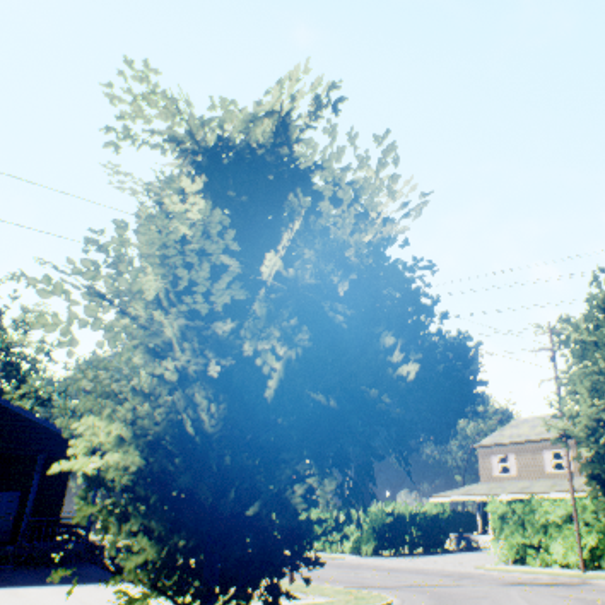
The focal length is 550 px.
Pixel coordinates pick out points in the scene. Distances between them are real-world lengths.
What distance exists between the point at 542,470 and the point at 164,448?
43.3m

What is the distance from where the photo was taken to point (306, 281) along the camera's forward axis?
4.63 meters

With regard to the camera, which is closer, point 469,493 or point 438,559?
point 438,559

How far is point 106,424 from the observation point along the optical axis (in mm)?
5007

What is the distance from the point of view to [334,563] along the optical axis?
3371cm

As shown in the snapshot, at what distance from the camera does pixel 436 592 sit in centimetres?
2054

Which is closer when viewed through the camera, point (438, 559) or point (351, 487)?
point (351, 487)

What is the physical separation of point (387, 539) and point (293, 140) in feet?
128

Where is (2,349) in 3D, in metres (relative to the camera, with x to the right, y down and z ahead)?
(-25.72, 3.87, 53.14)

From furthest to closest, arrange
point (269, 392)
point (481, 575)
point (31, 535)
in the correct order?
point (31, 535)
point (481, 575)
point (269, 392)

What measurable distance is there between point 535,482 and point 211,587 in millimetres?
42412

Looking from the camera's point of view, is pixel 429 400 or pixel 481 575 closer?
pixel 481 575

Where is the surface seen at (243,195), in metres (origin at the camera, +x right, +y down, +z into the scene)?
(-0.56, -1.07, 5.53)

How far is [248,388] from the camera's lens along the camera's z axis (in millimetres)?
5114

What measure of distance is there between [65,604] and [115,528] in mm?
16646

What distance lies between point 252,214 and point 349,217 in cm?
189

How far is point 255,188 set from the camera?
218 inches

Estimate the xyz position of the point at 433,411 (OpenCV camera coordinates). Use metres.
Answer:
(17.44, 14.20, 71.37)

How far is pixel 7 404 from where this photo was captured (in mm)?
25470

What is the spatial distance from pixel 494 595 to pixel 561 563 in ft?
37.8

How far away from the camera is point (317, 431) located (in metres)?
4.34

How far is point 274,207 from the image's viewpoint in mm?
5853

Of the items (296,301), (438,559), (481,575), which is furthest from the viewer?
(438,559)
